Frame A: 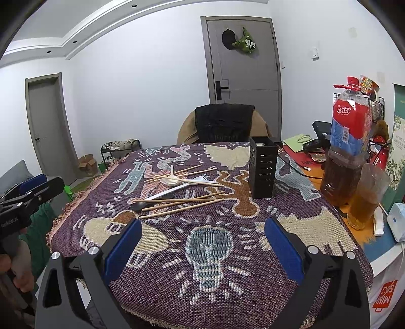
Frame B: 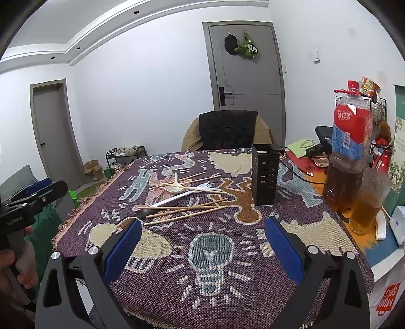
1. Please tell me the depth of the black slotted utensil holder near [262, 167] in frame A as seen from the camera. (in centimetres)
29.9 cm.
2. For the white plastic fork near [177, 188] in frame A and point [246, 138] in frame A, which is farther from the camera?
Point [246, 138] in frame A is more distant.
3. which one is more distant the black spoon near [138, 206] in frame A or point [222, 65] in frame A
Farther: point [222, 65] in frame A
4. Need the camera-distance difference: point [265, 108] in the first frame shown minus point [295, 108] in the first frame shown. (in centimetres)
Around 41.8 cm deeper.
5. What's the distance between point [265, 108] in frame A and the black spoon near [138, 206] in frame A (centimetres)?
Looks like 184.3 cm.
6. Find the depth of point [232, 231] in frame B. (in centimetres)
The camera is 27.4 cm from point [232, 231] in frame B.
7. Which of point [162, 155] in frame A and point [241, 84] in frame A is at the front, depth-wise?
Point [162, 155] in frame A sits closer.
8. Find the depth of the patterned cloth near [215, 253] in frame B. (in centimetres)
Close to 23.9 cm.
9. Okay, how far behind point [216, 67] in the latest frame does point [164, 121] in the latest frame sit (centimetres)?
By about 38.4 cm.
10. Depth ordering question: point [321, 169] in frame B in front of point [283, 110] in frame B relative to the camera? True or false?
True
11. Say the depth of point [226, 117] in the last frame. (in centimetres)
That's 78.8 cm.
